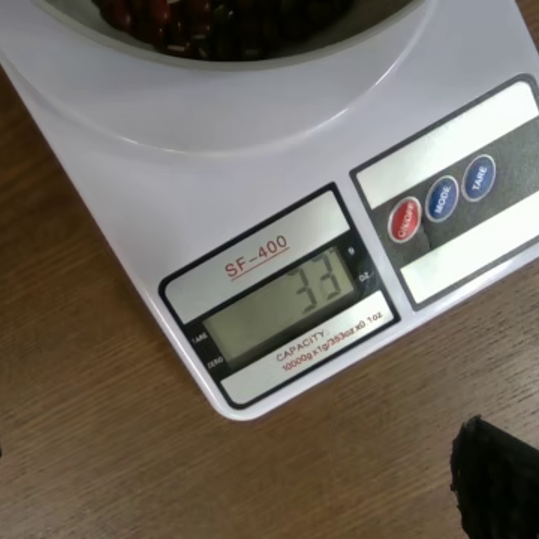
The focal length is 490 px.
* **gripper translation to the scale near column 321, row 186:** 3 cm right; 3 cm up; 8 cm forward
